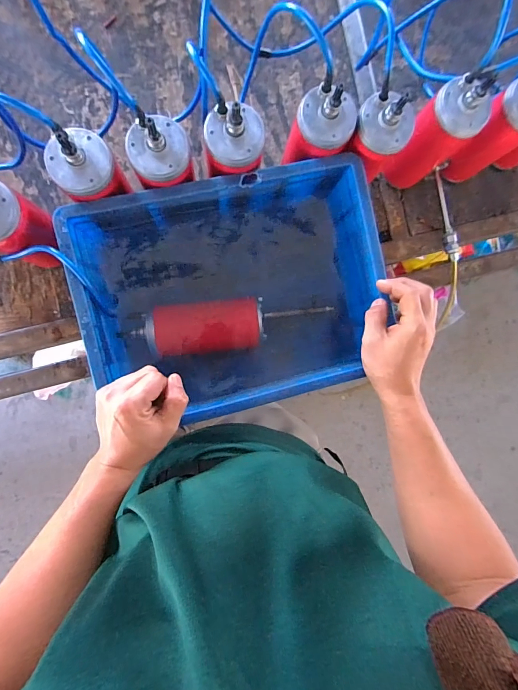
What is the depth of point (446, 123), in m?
0.503
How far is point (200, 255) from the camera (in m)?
0.450
